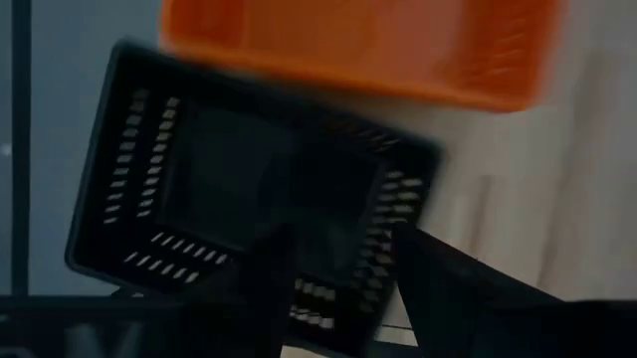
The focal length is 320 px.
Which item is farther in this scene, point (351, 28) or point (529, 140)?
point (529, 140)

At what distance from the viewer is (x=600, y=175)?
34.0 centimetres

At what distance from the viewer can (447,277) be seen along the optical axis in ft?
0.229

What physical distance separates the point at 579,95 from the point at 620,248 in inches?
6.80

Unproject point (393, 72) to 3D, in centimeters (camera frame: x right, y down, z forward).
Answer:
(4.0, -6.1, 17.7)

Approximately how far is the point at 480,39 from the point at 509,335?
6.26 inches

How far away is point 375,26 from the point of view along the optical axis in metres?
0.175

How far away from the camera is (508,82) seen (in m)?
0.137

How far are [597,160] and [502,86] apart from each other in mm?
293

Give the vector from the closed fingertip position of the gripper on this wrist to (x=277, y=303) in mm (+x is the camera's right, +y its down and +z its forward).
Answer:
(-20, 9, -36)

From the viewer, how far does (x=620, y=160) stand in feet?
1.106

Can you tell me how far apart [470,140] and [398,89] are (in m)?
0.252

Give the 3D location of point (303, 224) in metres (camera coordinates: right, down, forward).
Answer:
(-0.014, 0.033, 0.255)

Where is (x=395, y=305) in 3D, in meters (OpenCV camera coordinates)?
(0.085, 0.141, 0.366)

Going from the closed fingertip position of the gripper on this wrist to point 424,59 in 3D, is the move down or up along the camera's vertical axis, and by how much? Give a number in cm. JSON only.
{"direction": "up", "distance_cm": 8.7}

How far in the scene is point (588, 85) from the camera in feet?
1.081

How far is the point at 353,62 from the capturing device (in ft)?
0.579

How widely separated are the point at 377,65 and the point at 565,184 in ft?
0.960

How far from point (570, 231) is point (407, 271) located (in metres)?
0.358

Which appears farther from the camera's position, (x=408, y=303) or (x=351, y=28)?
(x=351, y=28)

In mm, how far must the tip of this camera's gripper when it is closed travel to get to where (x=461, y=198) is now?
278

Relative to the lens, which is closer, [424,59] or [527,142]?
[424,59]

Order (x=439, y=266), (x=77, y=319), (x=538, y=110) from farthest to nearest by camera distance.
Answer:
(x=538, y=110), (x=439, y=266), (x=77, y=319)

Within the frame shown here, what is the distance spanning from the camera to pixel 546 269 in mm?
354

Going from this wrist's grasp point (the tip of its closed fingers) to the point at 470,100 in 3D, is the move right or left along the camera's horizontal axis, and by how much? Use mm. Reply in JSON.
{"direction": "right", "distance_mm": 48}

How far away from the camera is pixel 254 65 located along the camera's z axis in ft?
0.432

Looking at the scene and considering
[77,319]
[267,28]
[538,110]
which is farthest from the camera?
[538,110]
